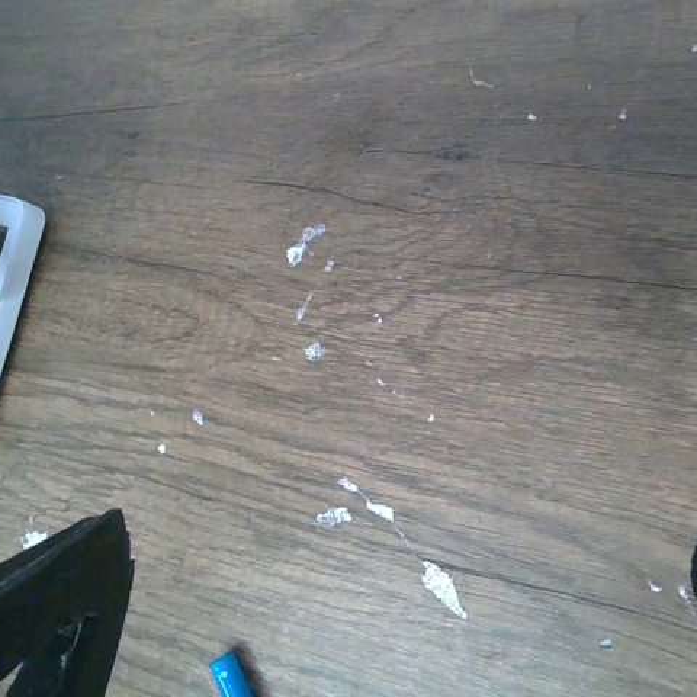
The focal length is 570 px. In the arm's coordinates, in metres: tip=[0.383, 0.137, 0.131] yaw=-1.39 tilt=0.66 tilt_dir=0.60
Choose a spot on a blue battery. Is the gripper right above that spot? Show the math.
Blue battery: pixel (230, 675)
Going straight down, the gripper lands at: (520, 491)
Offset right in the image ≈ -0.115 m
Offset up in the image ≈ -0.074 m
Image right, in the arm's axes = (cos(yaw), sin(yaw)) = (cos(-1.39), sin(-1.39)) = (0.180, -0.984)
Image up, in the arm's axes = (-sin(yaw), cos(yaw)) = (0.984, 0.180)
Move = offset right × image right + offset up × image up = -0.115 × (0.180, -0.984) + (-0.074) × (0.984, 0.180) = (-0.094, 0.100) m
New position = tip + move = (0.383, 0.137) + (-0.094, 0.100) = (0.289, 0.237) m
Distance to move = √((-0.094)² + 0.100²) = 0.137 m
Lined up (within 0.02 m)? 0.137 ≥ 0.02, so no
